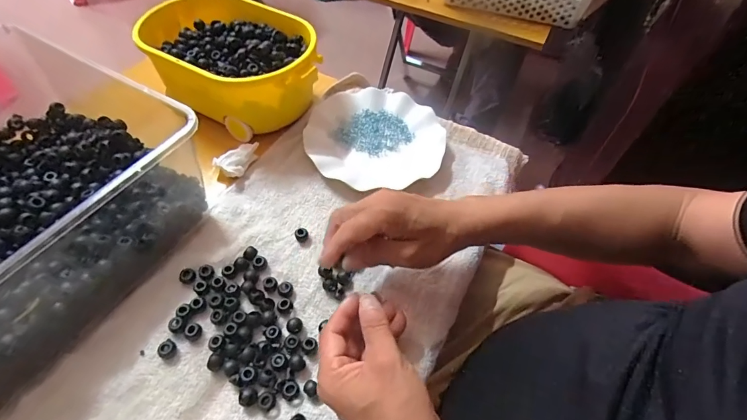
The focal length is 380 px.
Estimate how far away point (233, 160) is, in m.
0.475
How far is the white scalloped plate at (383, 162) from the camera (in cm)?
52.6
